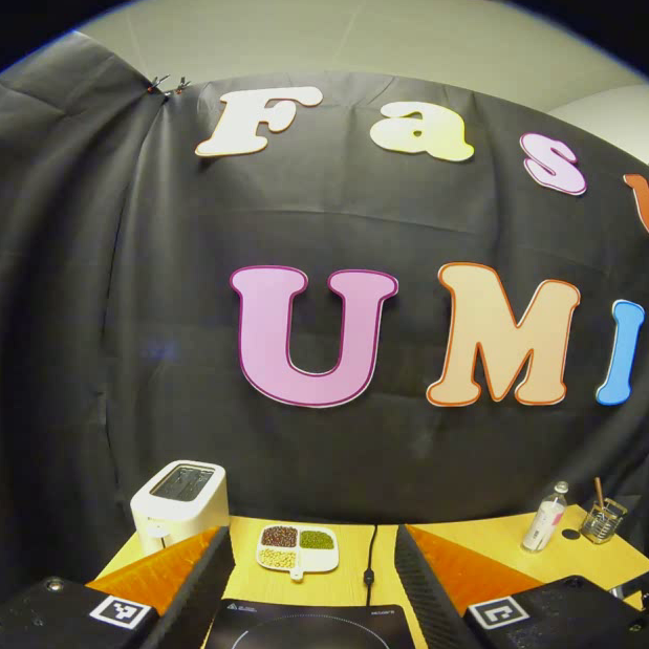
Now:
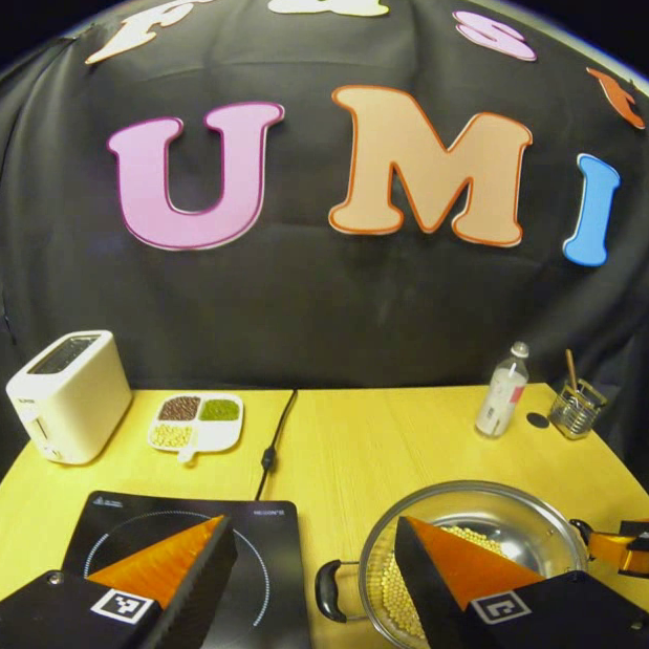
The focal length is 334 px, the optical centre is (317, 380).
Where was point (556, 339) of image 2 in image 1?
[588, 468]
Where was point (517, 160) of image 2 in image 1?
[567, 323]
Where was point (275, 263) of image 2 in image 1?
[376, 422]
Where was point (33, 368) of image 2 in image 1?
[153, 489]
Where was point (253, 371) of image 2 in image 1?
[339, 507]
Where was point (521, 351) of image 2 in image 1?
[562, 488]
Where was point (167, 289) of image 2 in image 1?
[277, 433]
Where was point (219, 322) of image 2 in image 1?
[320, 466]
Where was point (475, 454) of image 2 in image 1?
[524, 565]
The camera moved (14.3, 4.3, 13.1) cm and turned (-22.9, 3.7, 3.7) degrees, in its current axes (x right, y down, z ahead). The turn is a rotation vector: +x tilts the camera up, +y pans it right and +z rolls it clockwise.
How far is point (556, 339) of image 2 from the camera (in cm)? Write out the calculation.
Match in image 1: (588, 468)
Lens distortion: too large to triangulate
Estimated depth ~ 61.2 cm
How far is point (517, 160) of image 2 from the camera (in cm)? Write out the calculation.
Match in image 1: (567, 323)
Lens distortion: too large to triangulate
Estimated depth ~ 36.2 cm
